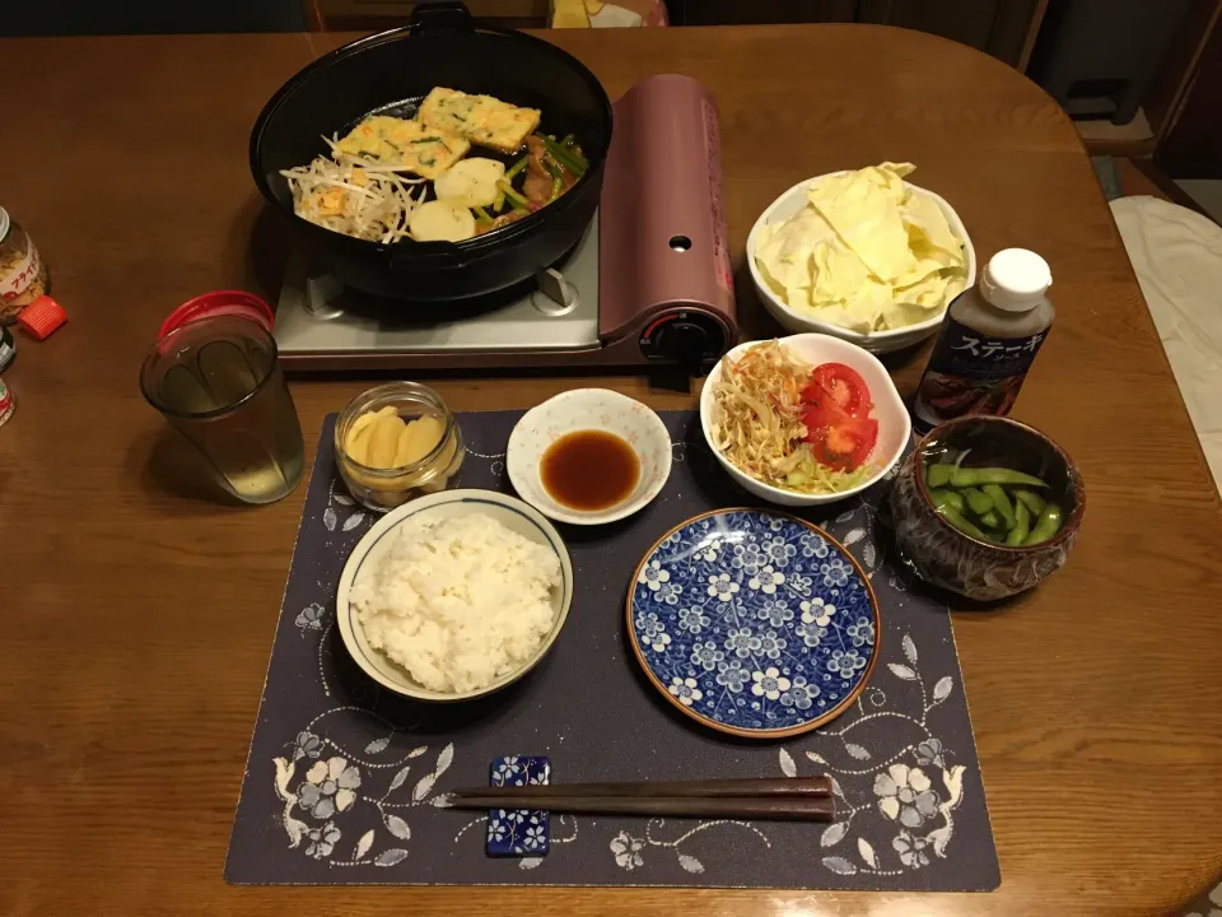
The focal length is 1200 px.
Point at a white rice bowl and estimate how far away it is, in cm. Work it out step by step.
Position in the image: (457, 600)
Edges: (353, 608), (559, 587)
Apparent span = √((559 − 353)² + (608 − 587)²) = 207 px
True span ≈ 12.3 cm
Distance from the camera = focal length × true span ÷ apparent span = 1200 × 12.3 ÷ 207 = 71.3 cm
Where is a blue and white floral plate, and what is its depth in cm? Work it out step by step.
Position in the image: (752, 623)
Edges: (633, 580), (872, 666)
Apparent span = √((872 − 633)² + (666 − 580)²) = 254 px
True span ≈ 15.6 cm
Distance from the camera = focal length × true span ÷ apparent span = 1200 × 15.6 ÷ 254 = 73.7 cm
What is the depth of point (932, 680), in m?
0.72
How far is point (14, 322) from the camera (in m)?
0.91
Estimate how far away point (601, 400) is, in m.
0.82
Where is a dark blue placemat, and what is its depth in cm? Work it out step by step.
Position in the image: (601, 730)
Edges: (264, 717), (970, 749)
Apparent span = √((970 − 264)² + (749 − 717)²) = 707 px
True span ≈ 41.4 cm
Distance from the camera = focal length × true span ÷ apparent span = 1200 × 41.4 ÷ 707 = 70.3 cm
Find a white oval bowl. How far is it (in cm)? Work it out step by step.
Position in the image: (826, 327)
Edges: (747, 254), (971, 284)
Apparent span = √((971 − 747)² + (284 − 254)²) = 226 px
True span ≈ 15.6 cm
Distance from the camera = focal length × true span ÷ apparent span = 1200 × 15.6 ÷ 226 = 82.8 cm
